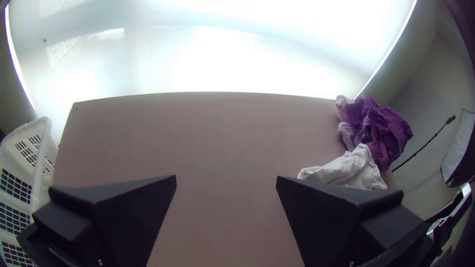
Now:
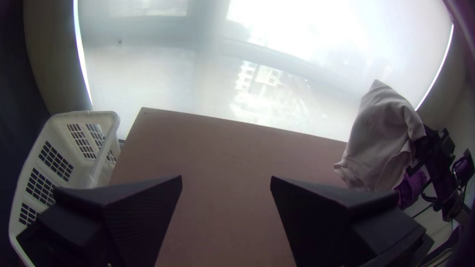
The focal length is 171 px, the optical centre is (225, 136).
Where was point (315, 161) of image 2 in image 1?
[277, 120]
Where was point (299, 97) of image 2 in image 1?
[248, 53]
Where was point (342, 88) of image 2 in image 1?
[298, 37]
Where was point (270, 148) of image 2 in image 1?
[218, 114]
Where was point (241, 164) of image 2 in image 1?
[184, 140]
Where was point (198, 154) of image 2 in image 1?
[132, 139]
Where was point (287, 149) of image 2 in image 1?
[240, 111]
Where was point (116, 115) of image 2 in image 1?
[47, 119]
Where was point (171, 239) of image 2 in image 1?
hidden
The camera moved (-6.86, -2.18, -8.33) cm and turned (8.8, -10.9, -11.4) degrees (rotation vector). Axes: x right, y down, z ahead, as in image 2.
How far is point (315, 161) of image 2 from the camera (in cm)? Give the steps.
Same point in image 1: (277, 120)
Lens distortion: too large to triangulate
Estimated depth ≈ 51.7 cm
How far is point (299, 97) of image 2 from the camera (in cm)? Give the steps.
Same point in image 1: (248, 53)
Lens distortion: too large to triangulate
Estimated depth ≈ 67.4 cm
